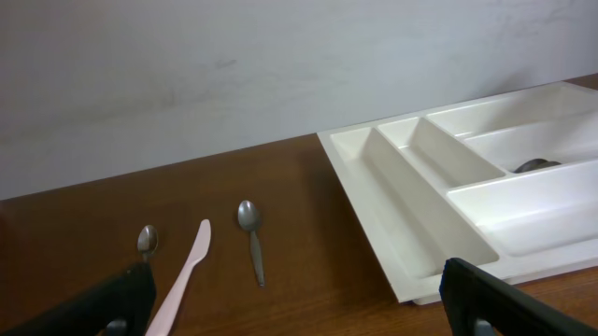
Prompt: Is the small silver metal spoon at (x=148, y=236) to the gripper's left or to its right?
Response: That's left.

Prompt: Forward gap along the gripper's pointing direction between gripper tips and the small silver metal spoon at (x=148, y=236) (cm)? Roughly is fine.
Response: 25 centimeters along the approach axis.

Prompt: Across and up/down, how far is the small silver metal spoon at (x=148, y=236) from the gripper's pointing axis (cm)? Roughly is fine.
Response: The gripper should go 20 centimeters left and 18 centimeters down.

